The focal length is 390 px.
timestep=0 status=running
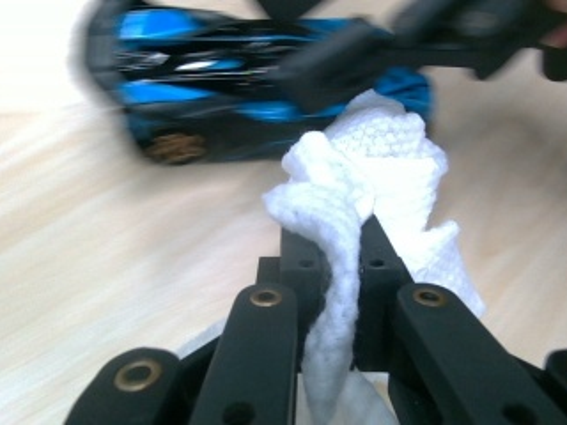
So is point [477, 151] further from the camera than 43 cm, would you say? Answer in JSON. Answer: {"value": false}
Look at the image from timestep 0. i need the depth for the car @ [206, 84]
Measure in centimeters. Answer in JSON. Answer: {"value_cm": 14.3}
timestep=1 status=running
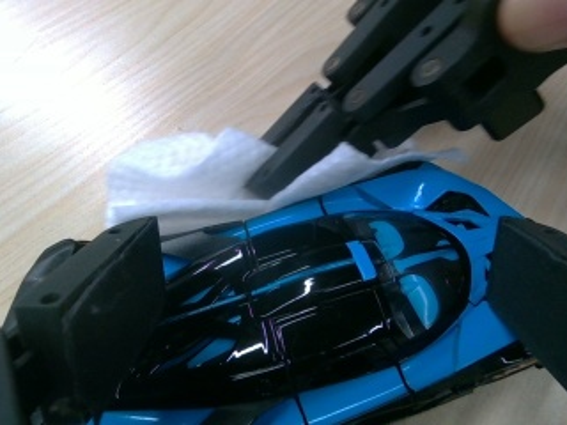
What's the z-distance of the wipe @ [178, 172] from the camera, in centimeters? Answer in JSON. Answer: {"value_cm": 11.7}
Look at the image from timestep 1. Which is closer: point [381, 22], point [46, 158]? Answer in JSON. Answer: {"value": "point [381, 22]"}
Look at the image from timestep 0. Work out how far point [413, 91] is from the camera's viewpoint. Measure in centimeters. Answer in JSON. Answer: {"value_cm": 17.5}
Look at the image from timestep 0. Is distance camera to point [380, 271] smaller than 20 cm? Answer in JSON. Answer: {"value": true}
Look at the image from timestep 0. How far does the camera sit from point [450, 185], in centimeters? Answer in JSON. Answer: {"value_cm": 17.6}
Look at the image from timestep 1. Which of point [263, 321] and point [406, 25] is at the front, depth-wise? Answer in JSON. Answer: {"value": "point [263, 321]"}
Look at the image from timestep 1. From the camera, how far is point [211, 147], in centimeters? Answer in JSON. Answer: {"value_cm": 12.1}
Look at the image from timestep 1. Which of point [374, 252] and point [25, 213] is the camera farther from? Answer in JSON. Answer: {"value": "point [25, 213]"}
